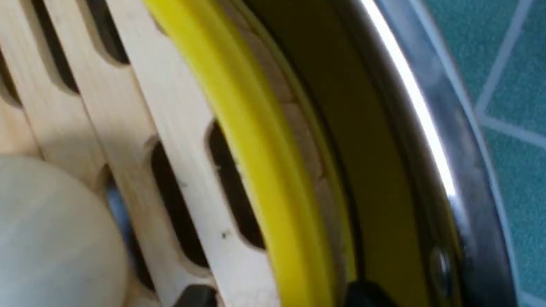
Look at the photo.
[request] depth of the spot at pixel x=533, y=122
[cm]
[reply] 16.7
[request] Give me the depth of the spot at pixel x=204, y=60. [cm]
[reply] 9.5
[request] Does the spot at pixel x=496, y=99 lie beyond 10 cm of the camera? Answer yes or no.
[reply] Yes
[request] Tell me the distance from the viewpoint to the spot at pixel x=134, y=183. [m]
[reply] 0.121
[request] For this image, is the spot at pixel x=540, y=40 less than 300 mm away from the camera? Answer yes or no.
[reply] Yes
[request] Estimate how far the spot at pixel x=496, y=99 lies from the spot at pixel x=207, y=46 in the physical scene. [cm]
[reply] 10.1
